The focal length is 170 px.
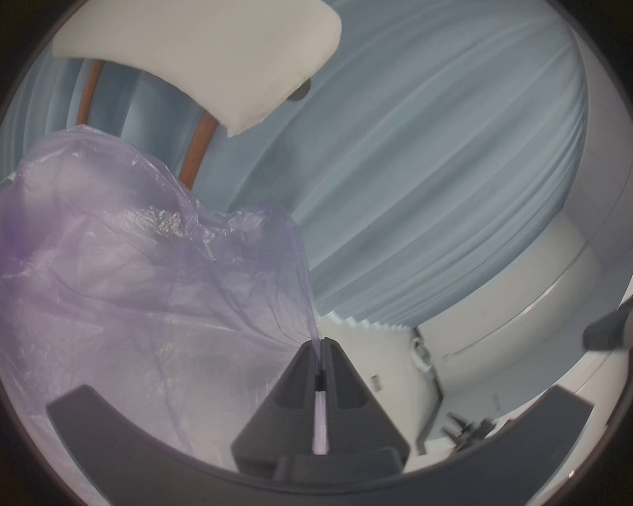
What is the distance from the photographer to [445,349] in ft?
5.30

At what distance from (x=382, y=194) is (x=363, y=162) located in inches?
3.47

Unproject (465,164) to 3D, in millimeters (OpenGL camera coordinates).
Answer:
(459, 277, -385)

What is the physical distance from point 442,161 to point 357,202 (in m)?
0.23

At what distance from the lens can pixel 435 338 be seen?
5.614ft

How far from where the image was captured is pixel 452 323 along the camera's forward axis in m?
1.62

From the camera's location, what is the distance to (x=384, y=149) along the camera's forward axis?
0.34 metres

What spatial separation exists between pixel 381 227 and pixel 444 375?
2337 mm

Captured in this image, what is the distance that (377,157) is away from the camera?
0.36m

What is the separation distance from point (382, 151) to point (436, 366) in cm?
249.1

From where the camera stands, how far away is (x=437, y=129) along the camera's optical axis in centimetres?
28.8

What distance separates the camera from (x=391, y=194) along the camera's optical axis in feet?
1.24

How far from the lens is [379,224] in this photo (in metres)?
0.55

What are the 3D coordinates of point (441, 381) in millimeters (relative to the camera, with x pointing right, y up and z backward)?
(1565, -1613, -1528)

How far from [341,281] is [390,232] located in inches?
10.80

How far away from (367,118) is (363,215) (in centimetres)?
22.4

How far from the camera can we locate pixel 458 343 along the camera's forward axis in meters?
1.53

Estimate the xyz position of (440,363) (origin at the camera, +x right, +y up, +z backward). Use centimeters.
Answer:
(154.2, -137.6, -160.5)
